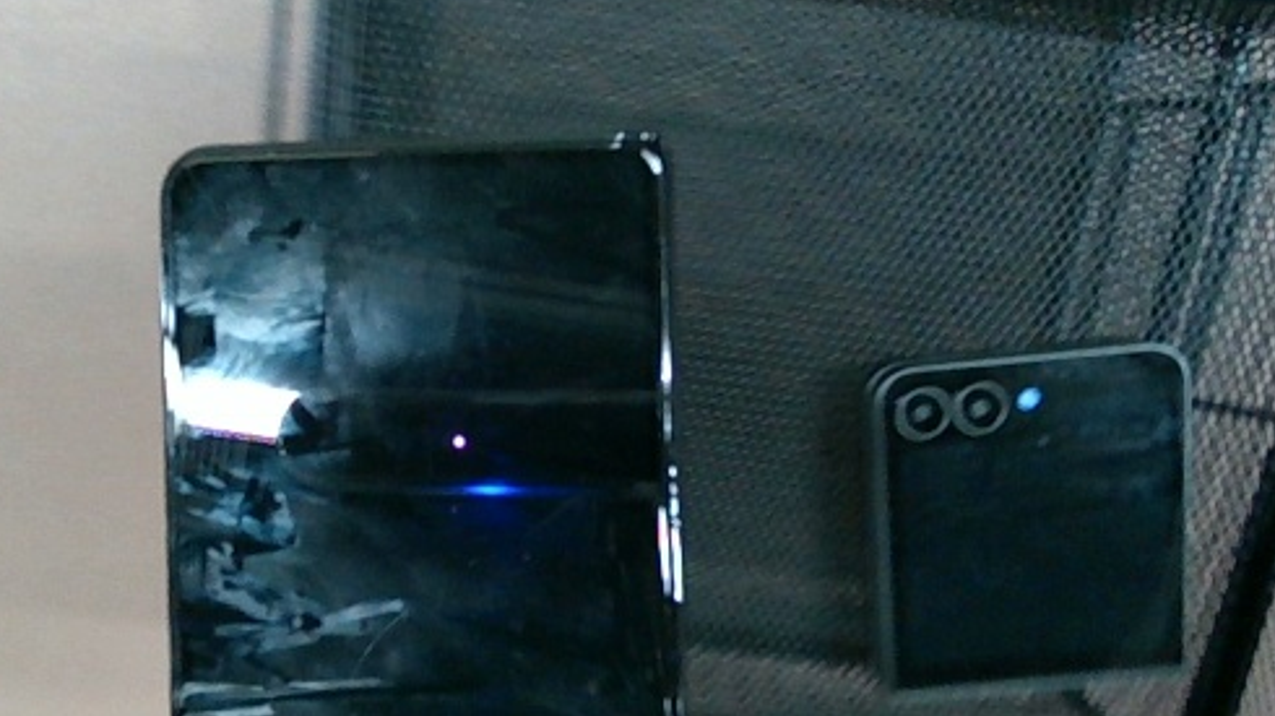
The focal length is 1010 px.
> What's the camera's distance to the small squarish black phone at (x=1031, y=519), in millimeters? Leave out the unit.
237
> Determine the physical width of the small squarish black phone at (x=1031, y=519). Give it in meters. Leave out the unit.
0.073
